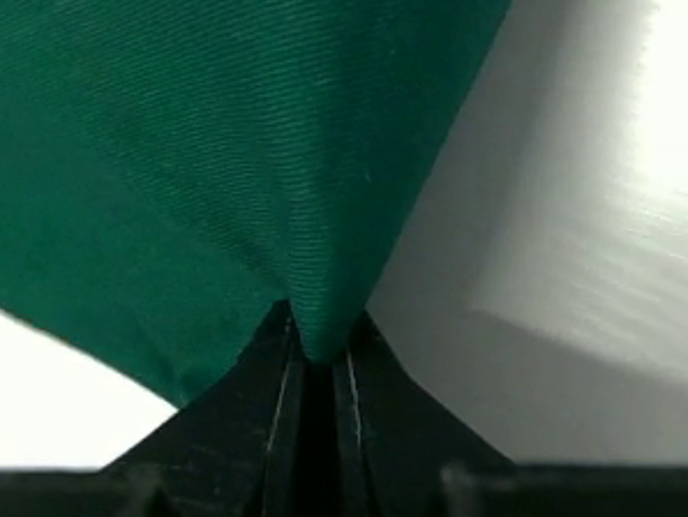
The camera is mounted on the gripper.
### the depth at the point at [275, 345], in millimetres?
121 millimetres

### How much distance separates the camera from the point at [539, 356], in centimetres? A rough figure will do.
14 centimetres

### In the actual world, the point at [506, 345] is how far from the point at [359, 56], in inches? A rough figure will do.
2 inches

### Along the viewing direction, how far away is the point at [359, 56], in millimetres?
121 millimetres

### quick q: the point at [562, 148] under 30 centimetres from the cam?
yes

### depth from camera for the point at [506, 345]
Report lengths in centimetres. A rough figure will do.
14 centimetres

